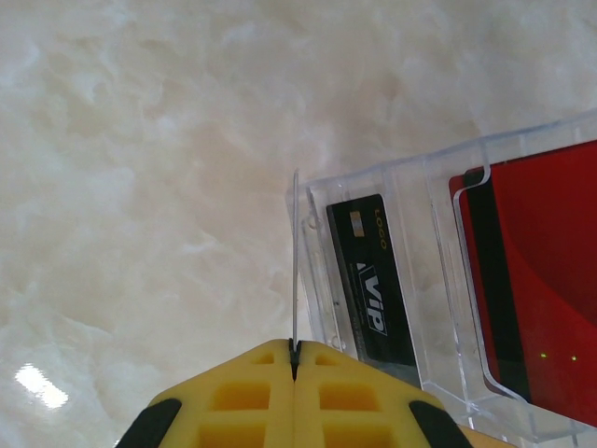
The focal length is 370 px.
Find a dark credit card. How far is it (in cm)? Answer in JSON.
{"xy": [361, 240], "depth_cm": 15.4}
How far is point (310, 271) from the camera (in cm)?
18.3
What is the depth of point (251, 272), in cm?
18.0
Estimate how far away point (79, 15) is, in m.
0.170
